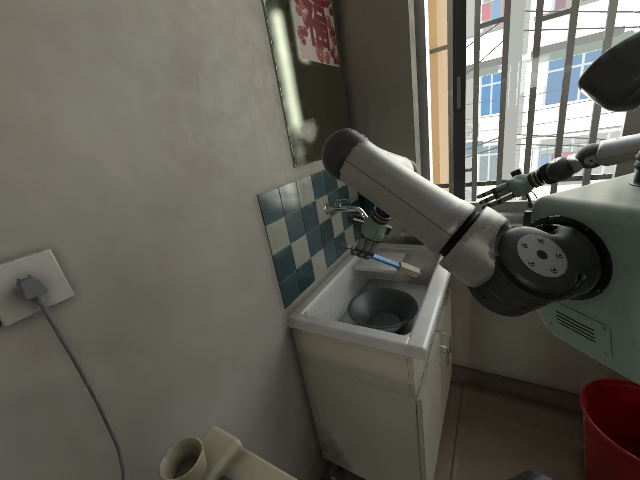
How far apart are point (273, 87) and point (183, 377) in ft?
2.77

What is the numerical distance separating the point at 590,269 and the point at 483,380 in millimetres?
1400

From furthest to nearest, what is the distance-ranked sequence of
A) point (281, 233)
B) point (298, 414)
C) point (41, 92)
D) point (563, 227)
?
point (298, 414) > point (281, 233) > point (41, 92) > point (563, 227)

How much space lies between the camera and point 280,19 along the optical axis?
886 mm

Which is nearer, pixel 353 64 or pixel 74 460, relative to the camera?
pixel 74 460

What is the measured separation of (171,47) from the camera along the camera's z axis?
60.4cm

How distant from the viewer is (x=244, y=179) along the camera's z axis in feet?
2.60

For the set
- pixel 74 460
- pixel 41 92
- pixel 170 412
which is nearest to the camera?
pixel 41 92

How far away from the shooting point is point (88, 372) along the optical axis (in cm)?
50.0

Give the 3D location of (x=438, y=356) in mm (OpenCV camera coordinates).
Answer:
(454, 446, 1082)

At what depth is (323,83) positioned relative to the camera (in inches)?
43.97

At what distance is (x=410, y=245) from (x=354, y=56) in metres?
0.88

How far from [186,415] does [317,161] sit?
0.91 meters

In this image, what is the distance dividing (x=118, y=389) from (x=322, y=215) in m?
0.82

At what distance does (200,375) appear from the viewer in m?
0.70

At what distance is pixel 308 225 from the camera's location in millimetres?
1064

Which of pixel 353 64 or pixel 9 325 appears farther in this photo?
pixel 353 64

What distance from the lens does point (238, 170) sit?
77.4 centimetres

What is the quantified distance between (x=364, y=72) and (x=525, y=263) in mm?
1139

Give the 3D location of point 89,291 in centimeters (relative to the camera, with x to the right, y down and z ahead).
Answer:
(-40.5, 9.1, 49.7)

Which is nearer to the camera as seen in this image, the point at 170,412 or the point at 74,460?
the point at 74,460

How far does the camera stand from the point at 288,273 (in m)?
0.97

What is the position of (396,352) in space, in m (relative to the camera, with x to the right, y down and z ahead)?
(0.213, 0.314, 0.787)
